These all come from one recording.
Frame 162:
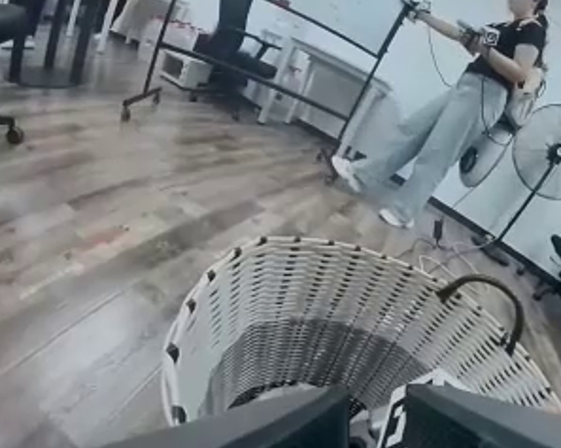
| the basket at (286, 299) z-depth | 0.4 metres |
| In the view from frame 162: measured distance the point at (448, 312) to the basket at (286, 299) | 0.2 metres |
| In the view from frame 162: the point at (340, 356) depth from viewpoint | 0.4 metres |
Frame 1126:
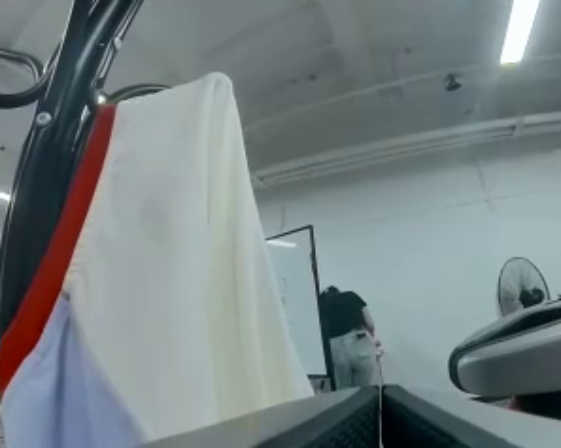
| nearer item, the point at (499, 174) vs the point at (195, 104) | The point at (195, 104) |
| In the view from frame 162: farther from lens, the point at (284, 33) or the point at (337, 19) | The point at (284, 33) |
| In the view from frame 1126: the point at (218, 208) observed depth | 0.2 metres |
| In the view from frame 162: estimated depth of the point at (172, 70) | 2.6 metres |
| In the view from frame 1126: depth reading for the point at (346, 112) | 3.3 metres |
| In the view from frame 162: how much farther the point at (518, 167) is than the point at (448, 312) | 1.5 metres |
